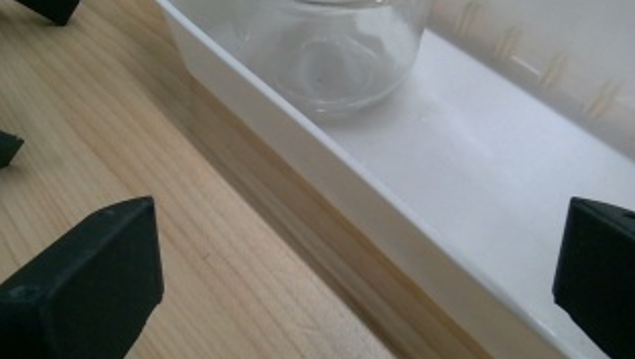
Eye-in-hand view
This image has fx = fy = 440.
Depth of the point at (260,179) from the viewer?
18.8 centimetres.
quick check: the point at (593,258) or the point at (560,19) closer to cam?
The point at (593,258).
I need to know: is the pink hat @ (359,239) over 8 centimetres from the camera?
No pink hat in this image.
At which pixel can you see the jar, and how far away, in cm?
(335,39), 15.4 centimetres
